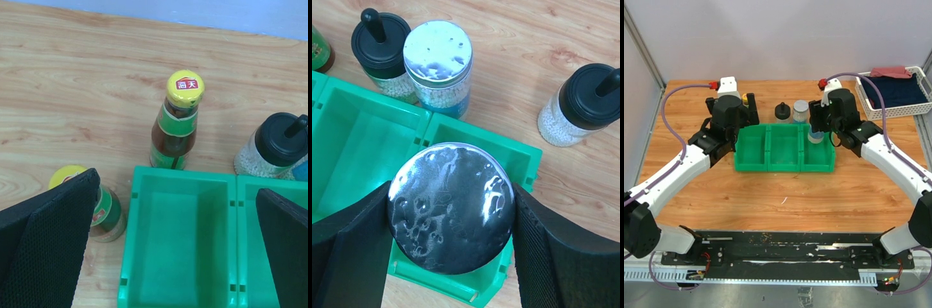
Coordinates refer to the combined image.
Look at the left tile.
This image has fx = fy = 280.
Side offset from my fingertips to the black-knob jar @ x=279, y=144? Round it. right 5in
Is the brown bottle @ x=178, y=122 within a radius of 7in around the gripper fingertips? yes
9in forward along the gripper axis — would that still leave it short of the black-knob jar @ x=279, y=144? no
